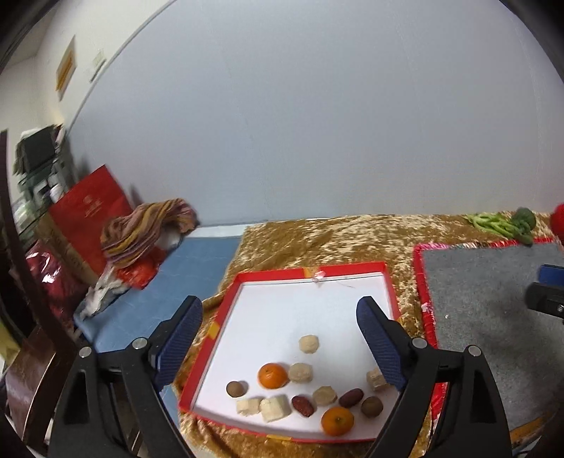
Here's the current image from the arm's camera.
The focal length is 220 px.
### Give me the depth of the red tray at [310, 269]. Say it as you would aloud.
Thirty-five centimetres

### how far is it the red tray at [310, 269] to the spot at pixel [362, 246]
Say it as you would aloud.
Twelve centimetres

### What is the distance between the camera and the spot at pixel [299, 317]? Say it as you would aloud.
Thirty centimetres

